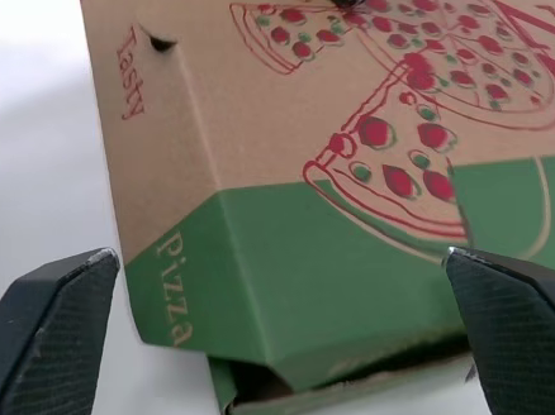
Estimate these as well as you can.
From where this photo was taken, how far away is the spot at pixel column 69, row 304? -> 7.4 cm
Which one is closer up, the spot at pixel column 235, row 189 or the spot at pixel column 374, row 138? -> the spot at pixel column 235, row 189
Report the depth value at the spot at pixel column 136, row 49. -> 16.2 cm
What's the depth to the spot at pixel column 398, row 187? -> 13.8 cm
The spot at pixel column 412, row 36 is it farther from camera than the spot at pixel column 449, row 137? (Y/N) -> Y
